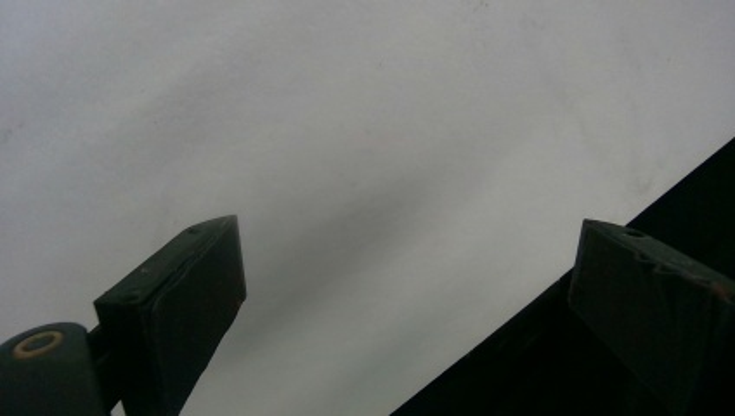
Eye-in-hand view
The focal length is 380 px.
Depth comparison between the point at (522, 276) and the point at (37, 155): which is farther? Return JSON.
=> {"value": "point at (522, 276)"}
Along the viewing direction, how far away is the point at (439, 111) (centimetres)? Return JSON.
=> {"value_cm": 14.3}
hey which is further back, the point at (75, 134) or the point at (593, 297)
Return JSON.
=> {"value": "point at (75, 134)"}
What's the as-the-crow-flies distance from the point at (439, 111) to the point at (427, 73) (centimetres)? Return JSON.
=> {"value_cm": 1.5}
